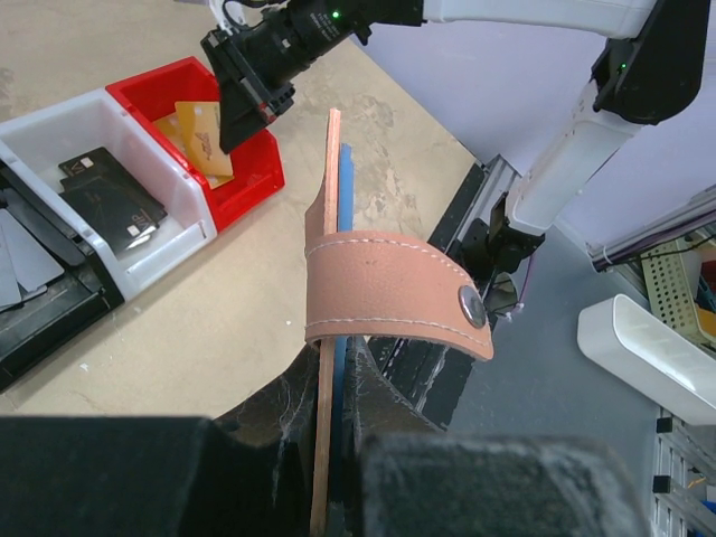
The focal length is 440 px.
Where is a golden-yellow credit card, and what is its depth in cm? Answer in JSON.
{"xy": [197, 118], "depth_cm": 50.9}
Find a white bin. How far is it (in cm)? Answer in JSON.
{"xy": [38, 140], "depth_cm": 41.6}
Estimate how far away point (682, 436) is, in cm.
78.8
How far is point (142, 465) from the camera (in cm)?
3.1
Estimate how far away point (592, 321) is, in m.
0.757
